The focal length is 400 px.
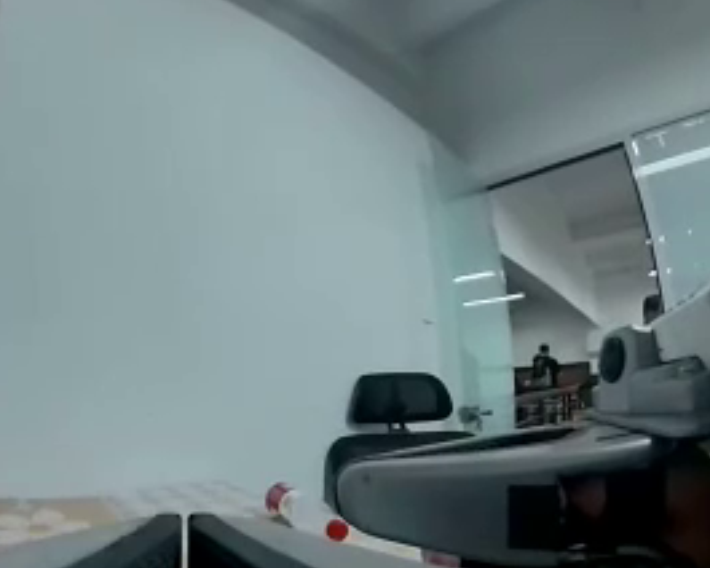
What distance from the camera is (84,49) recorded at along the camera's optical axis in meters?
0.836

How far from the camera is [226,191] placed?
112.0 centimetres

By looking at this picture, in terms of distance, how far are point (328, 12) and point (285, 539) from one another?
8.904 ft

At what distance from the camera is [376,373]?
58.32 inches

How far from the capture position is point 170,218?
37.31 inches

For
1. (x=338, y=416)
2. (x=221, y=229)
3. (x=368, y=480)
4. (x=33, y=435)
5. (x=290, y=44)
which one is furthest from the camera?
(x=290, y=44)

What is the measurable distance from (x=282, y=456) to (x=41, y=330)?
2.471ft

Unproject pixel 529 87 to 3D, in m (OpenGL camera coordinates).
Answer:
(1.275, 1.332, -2.860)

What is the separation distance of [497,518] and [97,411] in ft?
2.742

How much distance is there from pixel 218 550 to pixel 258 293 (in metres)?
1.084

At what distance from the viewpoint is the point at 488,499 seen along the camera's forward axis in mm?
120

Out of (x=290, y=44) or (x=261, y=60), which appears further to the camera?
(x=290, y=44)

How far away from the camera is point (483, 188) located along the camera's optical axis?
9.477 ft

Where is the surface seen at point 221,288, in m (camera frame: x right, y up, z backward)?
(-0.345, -0.008, -1.032)

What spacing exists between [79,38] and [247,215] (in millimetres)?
699

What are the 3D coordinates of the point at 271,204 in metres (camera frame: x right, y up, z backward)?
(-0.248, 0.251, -1.261)

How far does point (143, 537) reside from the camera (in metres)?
0.078

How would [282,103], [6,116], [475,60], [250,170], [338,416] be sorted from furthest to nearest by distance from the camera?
[475,60], [282,103], [338,416], [250,170], [6,116]

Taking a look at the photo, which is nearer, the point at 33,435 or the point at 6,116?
the point at 33,435

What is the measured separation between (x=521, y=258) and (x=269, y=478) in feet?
12.097

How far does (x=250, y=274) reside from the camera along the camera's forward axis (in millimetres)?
1128

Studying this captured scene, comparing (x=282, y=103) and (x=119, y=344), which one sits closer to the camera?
(x=119, y=344)

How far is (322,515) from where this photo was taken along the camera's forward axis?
0.617 meters
